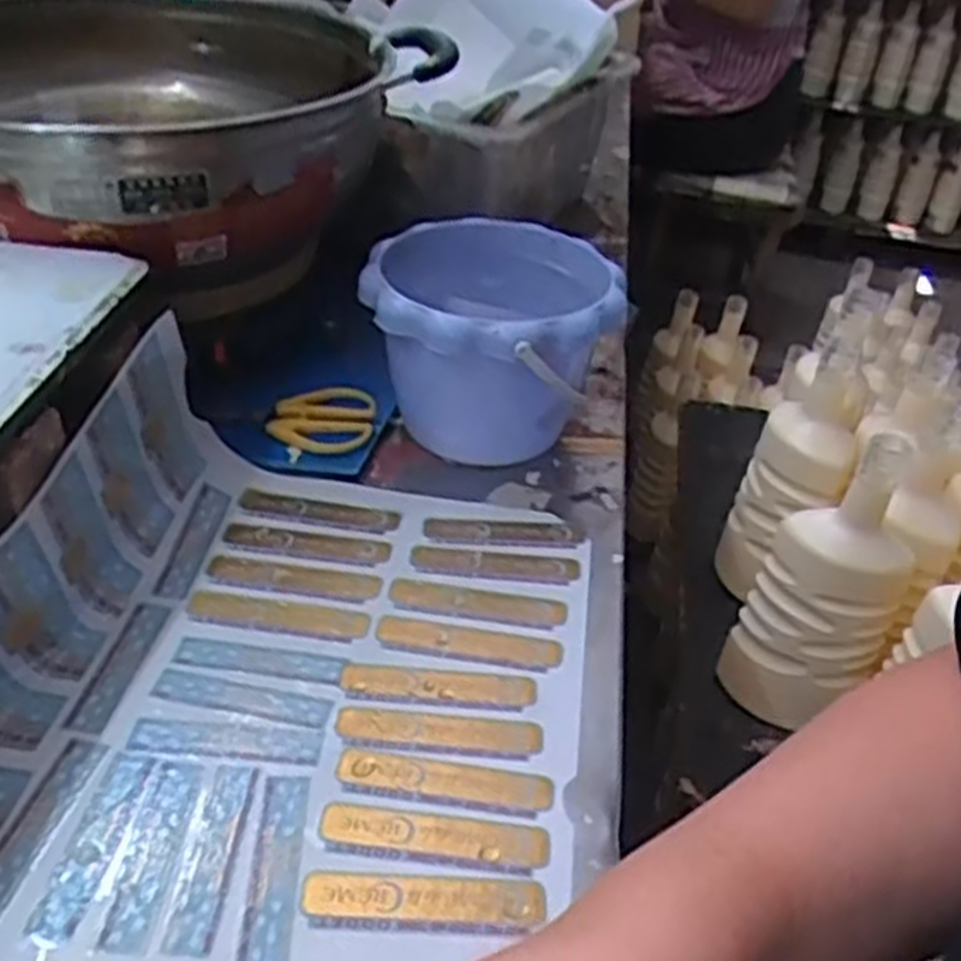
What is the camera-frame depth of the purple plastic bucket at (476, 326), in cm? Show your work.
Edges: (357, 299), (627, 299)
Real size across the view ≈ 16.9 cm
Apparent size = 627 − 357 = 270 px
Focal length ≈ 1000 px
Depth = focal length × real size / apparent size = 1000 × 16.9 / 270 = 62.6 cm
